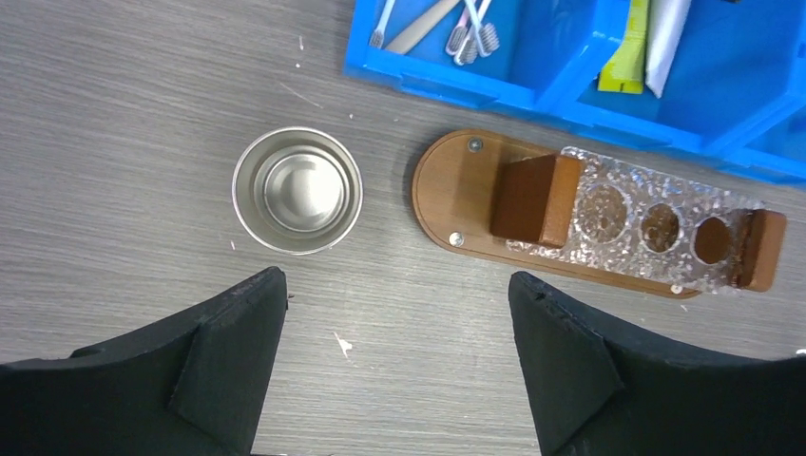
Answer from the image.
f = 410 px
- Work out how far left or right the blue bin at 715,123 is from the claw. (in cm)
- 25.6 centimetres to the right.
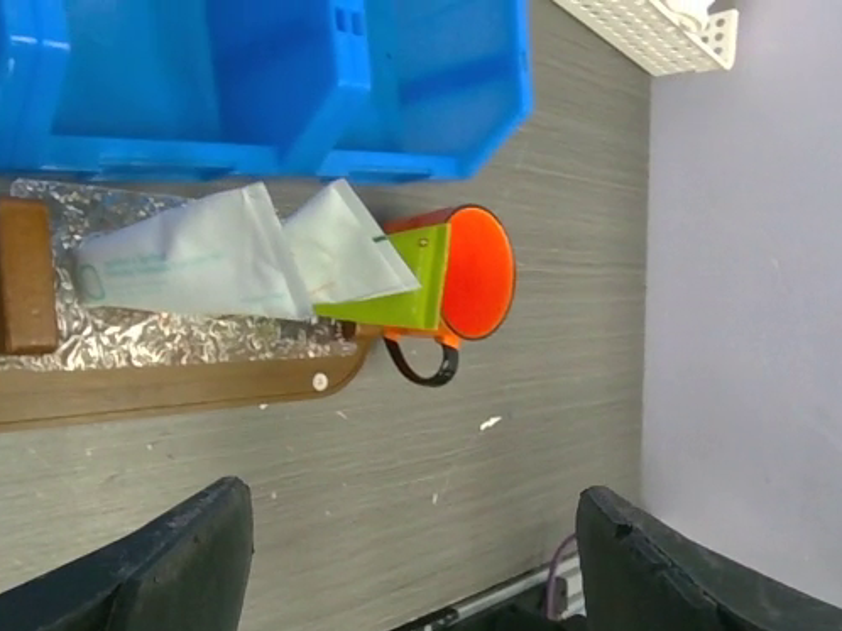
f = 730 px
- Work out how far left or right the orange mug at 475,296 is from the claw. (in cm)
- 3.9 centimetres to the right.
